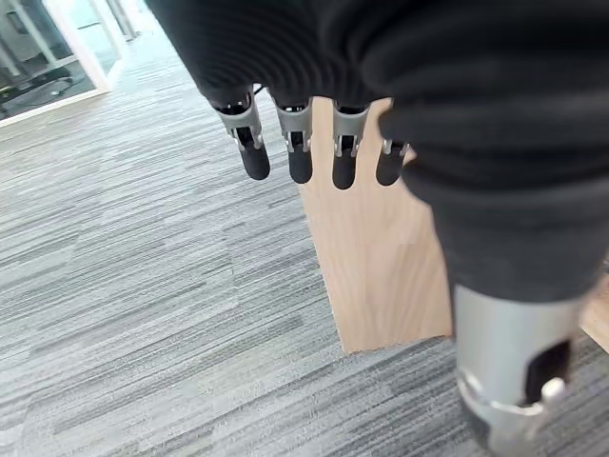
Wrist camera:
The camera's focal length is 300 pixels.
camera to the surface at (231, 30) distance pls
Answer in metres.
0.065 metres.

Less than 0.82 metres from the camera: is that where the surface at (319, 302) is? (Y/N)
Y.

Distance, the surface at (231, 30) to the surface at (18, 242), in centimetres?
122.3 centimetres.

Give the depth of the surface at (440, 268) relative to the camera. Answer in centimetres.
37.2 centimetres.

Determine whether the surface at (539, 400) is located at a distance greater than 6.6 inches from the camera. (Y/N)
N.

